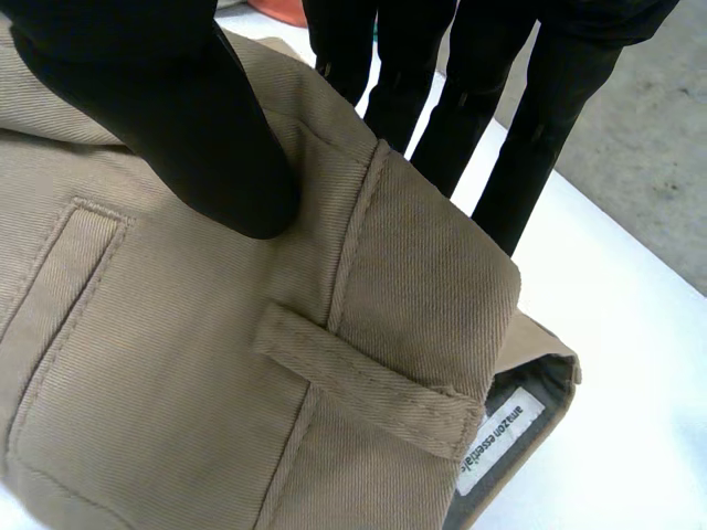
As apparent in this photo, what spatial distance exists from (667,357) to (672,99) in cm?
33.5

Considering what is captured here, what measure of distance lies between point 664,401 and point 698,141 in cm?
35.7

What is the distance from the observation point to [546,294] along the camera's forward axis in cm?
38.3

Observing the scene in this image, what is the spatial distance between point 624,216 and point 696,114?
14.4 cm

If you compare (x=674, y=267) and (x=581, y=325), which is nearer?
(x=581, y=325)

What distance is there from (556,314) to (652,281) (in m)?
0.23

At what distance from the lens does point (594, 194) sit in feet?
2.02

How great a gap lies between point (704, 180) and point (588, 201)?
0.418 ft

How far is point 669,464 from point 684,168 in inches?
15.90

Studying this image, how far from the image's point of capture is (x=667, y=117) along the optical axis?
1.770 feet

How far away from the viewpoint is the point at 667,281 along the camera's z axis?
52.8cm

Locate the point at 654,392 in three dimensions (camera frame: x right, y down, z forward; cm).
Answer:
(24.7, 10.6, 34.8)

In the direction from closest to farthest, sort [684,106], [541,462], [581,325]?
[541,462], [581,325], [684,106]

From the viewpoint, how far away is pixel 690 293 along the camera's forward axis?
535 millimetres

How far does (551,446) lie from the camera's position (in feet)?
0.88

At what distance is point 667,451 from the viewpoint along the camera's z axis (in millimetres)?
307

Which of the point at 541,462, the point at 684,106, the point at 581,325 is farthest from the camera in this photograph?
the point at 684,106

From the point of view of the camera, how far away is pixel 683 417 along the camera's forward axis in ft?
1.12

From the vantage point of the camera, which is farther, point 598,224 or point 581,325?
point 598,224

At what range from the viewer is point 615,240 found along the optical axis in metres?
0.55

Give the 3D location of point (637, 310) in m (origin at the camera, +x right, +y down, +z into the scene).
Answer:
(0.291, 0.050, 0.435)

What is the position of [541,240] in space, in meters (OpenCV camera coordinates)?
(0.198, -0.022, 0.448)
